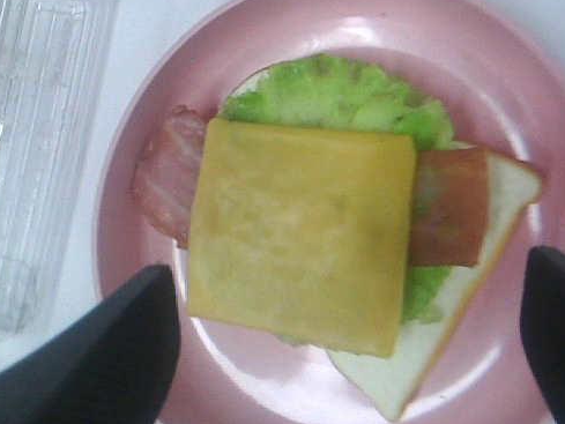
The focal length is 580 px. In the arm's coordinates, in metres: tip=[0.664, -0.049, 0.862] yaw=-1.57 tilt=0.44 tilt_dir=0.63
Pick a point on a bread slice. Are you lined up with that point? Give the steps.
Bread slice: pixel (391, 379)
Spot straight below the gripper: (401, 231)
Offset right in the picture ≈ -0.006 m
Offset up in the picture ≈ -0.059 m
Picture right, in the arm's axes = (cos(yaw), sin(yaw)) = (cos(-1.57), sin(-1.57)) = (0.001, -1.000)
Picture up, in the arm's axes = (-sin(yaw), cos(yaw)) = (1.000, 0.001)
Move = offset right * picture right + offset up * picture up = -0.006 * (0.001, -1.000) + (-0.059) * (1.000, 0.001) = (-0.059, 0.006) m
Target = tip + move = (0.664, -0.049) + (-0.059, 0.006) = (0.605, -0.043) m
Length of the move = sqrt((-0.059)^2 + 0.006^2) = 0.059 m
Lined up (within 0.02 m)? 0.059 >= 0.02, so no
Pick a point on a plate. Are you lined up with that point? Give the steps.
Plate: pixel (247, 388)
Spot straight below the gripper: (401, 231)
Offset right in the picture ≈ -0.071 m
Offset up in the picture ≈ -0.075 m
Picture right, in the arm's axes = (cos(yaw), sin(yaw)) = (cos(-1.57), sin(-1.57)) = (0.001, -1.000)
Picture up, in the arm's axes = (-sin(yaw), cos(yaw)) = (1.000, 0.001)
Move = offset right * picture right + offset up * picture up = -0.071 * (0.001, -1.000) + (-0.075) * (1.000, 0.001) = (-0.075, 0.071) m
Target = tip + move = (0.664, -0.049) + (-0.075, 0.071) = (0.589, 0.022) m
Length of the move = sqrt((-0.075)^2 + 0.071^2) = 0.103 m
Lined up (within 0.02 m)? 0.103 >= 0.02, so no
